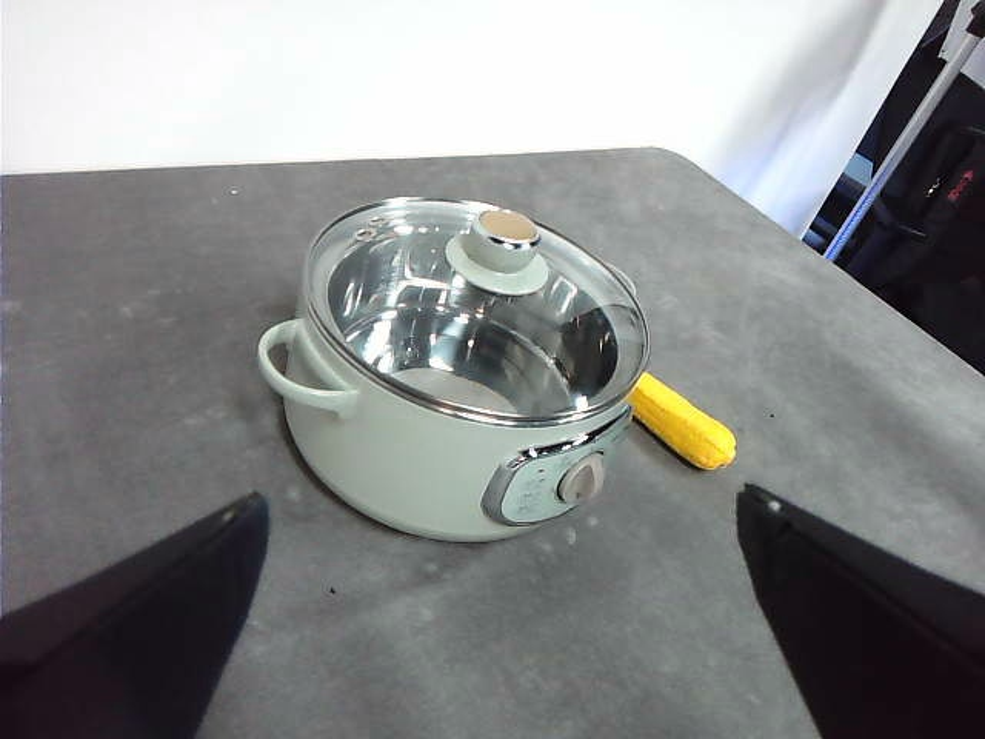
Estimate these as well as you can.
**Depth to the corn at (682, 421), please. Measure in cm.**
59.6cm

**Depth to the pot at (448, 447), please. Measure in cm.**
40.1cm

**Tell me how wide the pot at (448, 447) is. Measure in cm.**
21.6cm

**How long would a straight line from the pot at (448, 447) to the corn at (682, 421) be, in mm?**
268mm

